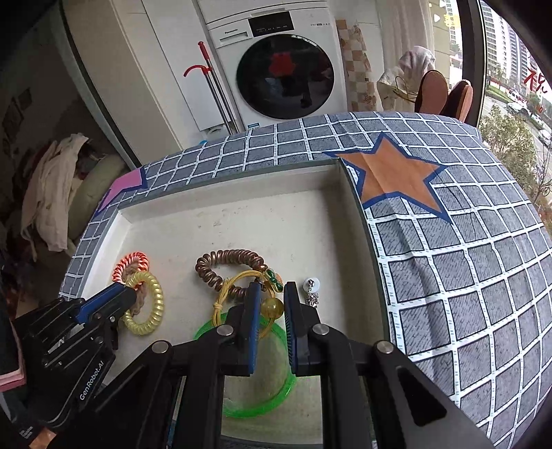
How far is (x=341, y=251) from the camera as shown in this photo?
16.0 cm

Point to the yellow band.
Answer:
(148, 304)

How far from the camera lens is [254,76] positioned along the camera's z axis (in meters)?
0.841

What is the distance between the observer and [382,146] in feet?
0.749

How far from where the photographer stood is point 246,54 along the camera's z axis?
29.22 inches

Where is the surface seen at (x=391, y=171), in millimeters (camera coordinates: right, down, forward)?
(135, -72, 200)

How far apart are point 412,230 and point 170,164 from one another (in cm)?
36.8

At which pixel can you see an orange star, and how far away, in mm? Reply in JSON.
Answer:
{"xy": [393, 175], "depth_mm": 195}

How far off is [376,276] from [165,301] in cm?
17.0

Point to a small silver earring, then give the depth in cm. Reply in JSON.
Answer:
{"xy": [311, 292], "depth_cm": 13.9}

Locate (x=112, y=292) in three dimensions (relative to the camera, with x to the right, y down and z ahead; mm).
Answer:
(-135, 49, 140)

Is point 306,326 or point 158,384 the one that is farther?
point 306,326

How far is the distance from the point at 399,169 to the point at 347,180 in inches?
3.74

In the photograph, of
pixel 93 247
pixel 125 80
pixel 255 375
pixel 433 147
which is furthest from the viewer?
pixel 125 80

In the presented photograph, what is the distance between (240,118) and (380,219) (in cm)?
111.8

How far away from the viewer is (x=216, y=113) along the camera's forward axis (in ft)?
3.380

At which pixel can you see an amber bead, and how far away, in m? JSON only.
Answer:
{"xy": [273, 307], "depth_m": 0.117}

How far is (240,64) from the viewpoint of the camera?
786 millimetres

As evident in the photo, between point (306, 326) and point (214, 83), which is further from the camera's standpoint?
point (214, 83)

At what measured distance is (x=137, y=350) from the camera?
0.473 ft

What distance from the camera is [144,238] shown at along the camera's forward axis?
0.230 m
